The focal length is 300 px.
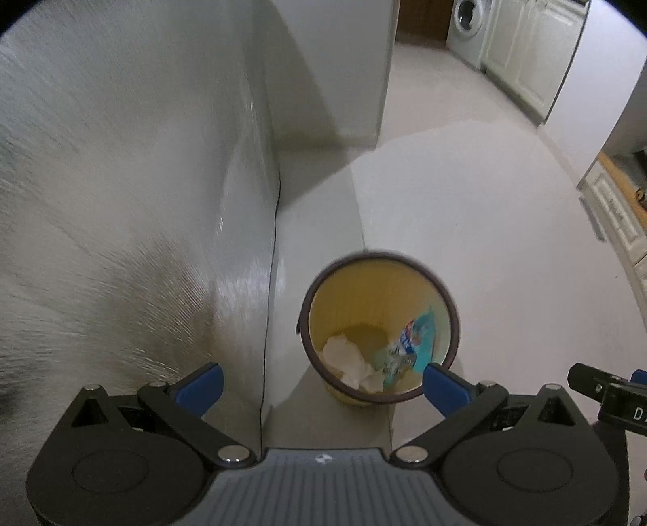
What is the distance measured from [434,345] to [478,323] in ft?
1.082

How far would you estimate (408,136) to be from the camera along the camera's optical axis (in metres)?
1.078

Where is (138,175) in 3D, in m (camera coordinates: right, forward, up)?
(-0.122, 0.161, 0.080)

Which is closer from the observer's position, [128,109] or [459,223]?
[128,109]

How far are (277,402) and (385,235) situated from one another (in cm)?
53.3

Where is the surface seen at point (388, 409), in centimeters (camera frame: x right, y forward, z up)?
(14.6, 62.3, -25.2)

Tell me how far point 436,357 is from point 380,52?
0.871 metres

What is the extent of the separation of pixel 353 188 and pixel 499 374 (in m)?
0.700

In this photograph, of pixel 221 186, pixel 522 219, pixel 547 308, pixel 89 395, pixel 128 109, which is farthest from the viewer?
pixel 522 219

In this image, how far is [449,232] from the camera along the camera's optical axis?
2.786 ft

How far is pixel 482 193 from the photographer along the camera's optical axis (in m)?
0.942

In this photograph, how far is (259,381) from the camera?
600mm

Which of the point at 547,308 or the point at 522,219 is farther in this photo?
the point at 522,219

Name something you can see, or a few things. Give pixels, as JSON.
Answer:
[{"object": "pale textured wall panel", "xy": [121, 182]}]

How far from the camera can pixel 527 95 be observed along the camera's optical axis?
1.214 metres

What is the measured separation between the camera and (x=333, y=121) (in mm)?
918

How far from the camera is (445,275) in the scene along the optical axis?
2.562 feet

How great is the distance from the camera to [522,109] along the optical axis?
131.8 cm
